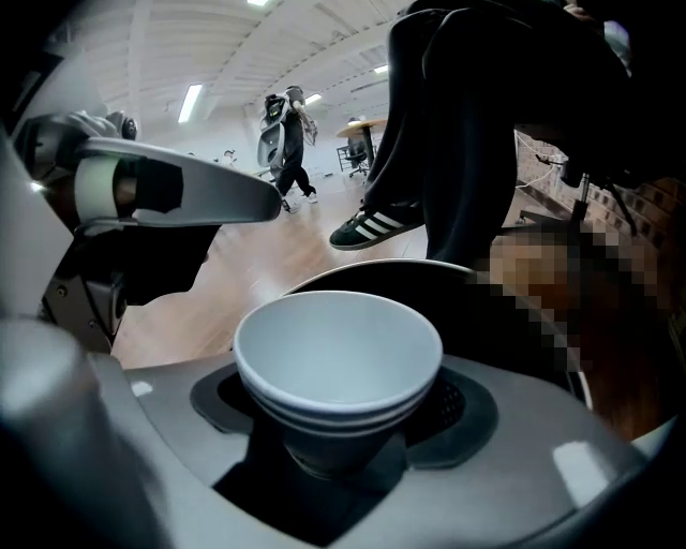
Quick check: how far is the point at [388, 137] from the point at [263, 263], in centimetres?
71.3

Farther one, the point at [263, 263] or the point at [388, 137]?
point at [263, 263]

How far away from the viewer does the point at [317, 222] sit, in centimetres?
104.8

Looking at this photo, what's the depth of the point at [296, 276], in centimetres?
57.7

Okay, the point at [232, 276] versus the point at [315, 266]: which one's closer to the camera?
point at [315, 266]

Depth of the point at [325, 218] from the viewer, in centimetres?
109.9

From the point at [315, 266], how far is the point at [232, 276], in centimetres?
44.4

